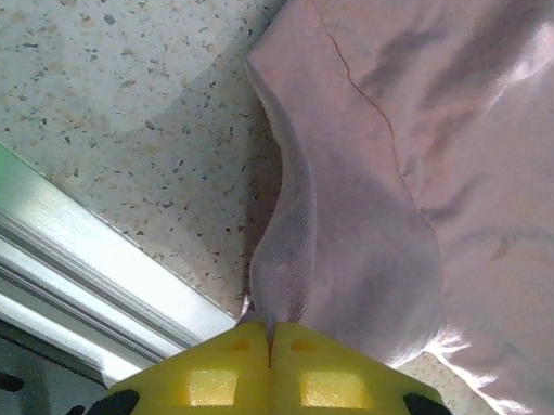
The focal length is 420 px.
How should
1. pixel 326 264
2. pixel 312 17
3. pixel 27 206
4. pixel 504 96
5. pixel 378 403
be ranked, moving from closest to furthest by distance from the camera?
1. pixel 378 403
2. pixel 27 206
3. pixel 312 17
4. pixel 326 264
5. pixel 504 96

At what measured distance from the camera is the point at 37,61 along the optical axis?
5.51 inches

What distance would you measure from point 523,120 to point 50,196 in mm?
293

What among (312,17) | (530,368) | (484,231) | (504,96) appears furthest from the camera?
(530,368)

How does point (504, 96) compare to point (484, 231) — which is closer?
point (504, 96)

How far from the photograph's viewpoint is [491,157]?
280 mm

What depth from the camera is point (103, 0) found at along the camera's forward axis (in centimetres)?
14.4

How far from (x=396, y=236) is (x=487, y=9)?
13.7 cm

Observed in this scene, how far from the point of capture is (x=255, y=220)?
20.7 centimetres

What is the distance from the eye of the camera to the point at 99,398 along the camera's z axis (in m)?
0.18

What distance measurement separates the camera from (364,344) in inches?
8.36

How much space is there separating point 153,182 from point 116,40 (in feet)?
0.19

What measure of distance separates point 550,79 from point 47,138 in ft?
1.03

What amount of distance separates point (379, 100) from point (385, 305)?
106mm

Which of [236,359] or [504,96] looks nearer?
[236,359]

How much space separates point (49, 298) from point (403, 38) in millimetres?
205

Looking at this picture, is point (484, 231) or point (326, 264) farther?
point (484, 231)

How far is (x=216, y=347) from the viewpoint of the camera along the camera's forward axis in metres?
0.08

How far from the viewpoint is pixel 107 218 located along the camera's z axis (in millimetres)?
170

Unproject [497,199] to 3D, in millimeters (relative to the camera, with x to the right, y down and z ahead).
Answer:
(154, -5, 298)

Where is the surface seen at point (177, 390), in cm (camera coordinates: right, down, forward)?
(-1.6, 3.0, 6.9)

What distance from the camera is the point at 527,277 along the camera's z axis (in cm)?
34.8

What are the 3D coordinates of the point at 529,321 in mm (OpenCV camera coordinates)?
(215, 97, 367)
